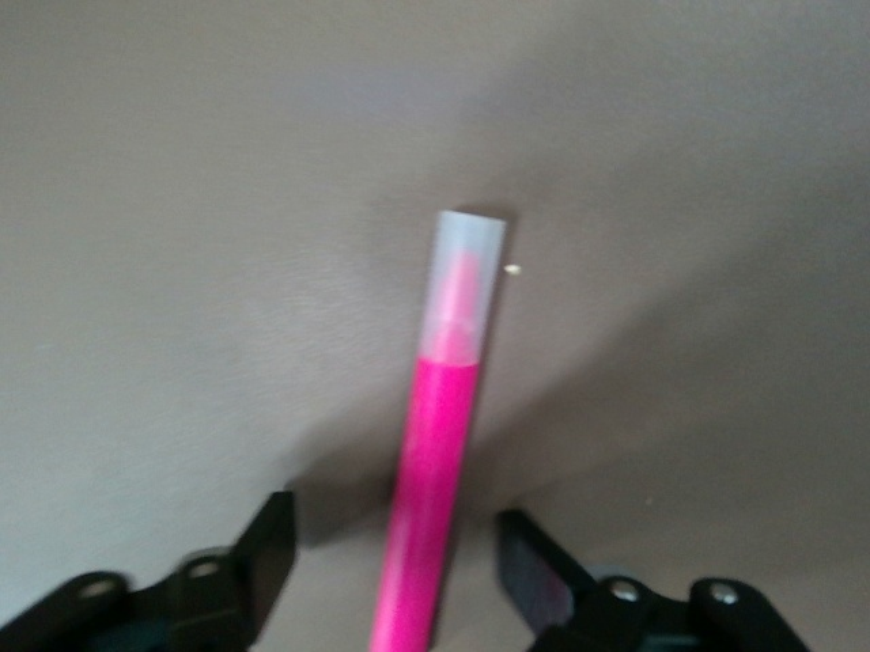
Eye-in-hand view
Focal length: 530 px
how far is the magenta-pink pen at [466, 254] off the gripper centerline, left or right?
Right 1.8 centimeters.

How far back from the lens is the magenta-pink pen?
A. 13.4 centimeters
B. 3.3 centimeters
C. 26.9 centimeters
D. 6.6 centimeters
A

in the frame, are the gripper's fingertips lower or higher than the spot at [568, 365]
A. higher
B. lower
B

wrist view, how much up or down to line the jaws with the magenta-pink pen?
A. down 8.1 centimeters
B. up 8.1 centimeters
B

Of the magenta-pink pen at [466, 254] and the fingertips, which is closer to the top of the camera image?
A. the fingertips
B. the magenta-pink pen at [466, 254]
B

